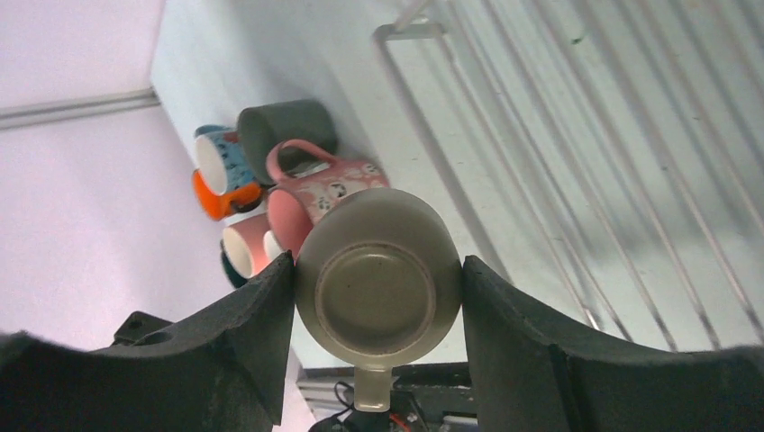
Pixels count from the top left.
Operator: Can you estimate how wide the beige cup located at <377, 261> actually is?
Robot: Looks like 57 millimetres.
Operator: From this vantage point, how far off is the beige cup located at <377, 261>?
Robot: Its depth is about 122 millimetres.
